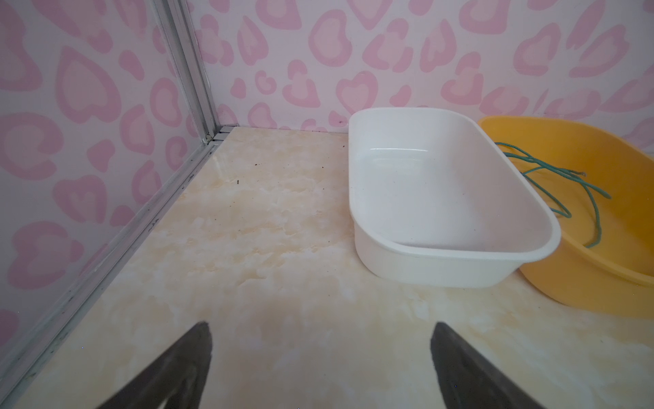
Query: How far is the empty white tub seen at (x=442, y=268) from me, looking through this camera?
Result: About 178 millimetres.
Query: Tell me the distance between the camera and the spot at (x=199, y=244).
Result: About 249 millimetres.
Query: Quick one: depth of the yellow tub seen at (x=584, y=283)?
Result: About 175 millimetres.
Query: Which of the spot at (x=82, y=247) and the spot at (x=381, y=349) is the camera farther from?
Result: The spot at (x=82, y=247).
